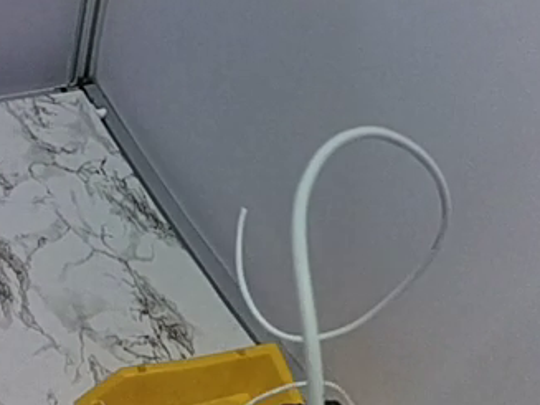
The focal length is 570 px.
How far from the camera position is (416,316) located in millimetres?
445

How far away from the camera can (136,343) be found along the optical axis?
0.539 meters

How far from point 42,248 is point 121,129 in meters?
0.238

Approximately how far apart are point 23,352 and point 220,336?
19.9 cm

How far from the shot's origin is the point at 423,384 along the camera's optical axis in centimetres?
45.8

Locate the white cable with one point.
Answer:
(306,240)

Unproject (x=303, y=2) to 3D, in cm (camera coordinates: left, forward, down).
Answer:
(-2.7, 46.0, -16.8)

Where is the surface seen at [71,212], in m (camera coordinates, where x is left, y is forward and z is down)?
(0.227, 0.630, 0.015)

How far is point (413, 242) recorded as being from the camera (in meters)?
0.432

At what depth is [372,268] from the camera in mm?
472

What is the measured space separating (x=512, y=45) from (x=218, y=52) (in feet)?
1.064

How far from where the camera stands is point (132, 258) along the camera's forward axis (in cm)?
61.1

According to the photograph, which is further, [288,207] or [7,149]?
[7,149]

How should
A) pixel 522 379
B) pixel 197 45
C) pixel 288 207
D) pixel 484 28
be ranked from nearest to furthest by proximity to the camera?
pixel 484 28 → pixel 522 379 → pixel 288 207 → pixel 197 45

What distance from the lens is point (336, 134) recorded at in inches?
18.44

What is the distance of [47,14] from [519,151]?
0.669 meters

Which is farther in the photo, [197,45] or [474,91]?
[197,45]

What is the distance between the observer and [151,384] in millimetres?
452
